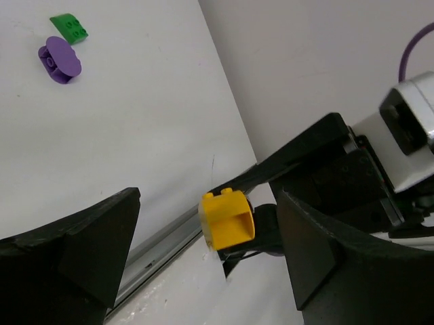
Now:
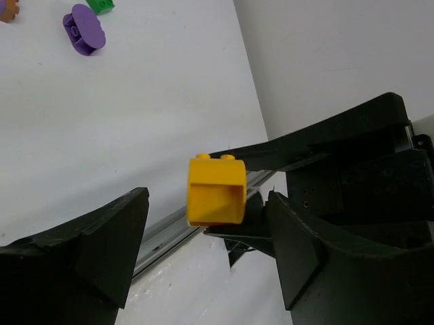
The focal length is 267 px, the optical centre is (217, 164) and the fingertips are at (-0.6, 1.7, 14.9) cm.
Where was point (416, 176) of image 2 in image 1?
[365, 168]
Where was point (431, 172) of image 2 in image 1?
[373, 163]
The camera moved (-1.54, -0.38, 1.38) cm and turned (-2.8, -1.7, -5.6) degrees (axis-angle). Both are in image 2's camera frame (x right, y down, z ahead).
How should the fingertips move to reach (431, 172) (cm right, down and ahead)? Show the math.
In image 1: (373, 163)
Lens distortion: small
Corrected for the turn = (373, 163) rotated by (2.8, 1.7, 5.6) degrees = (384, 166)
Shift in x = 384 - 431 = -47 px
Pixels from centre = 384 - 217 = 167 px
Depth = (focal length * move right - pixels from centre * move ahead) / shift = (267 * (-1.54) - 167 * 1.38) / (-47) = (-411.18 - 230.46) / (-47) = -641.64 / (-47) = 13.7 cm
Right of the camera ≈ 11.2 cm
Down from the camera ≈ 0.4 cm
Offset = (right, down, depth) - fingertips = (11.2, 0.4, 13.7) - (-0.6, 1.7, 14.9) = (11.8, -1.3, -1.2) cm
Would the fingertips close on that exact spot? no
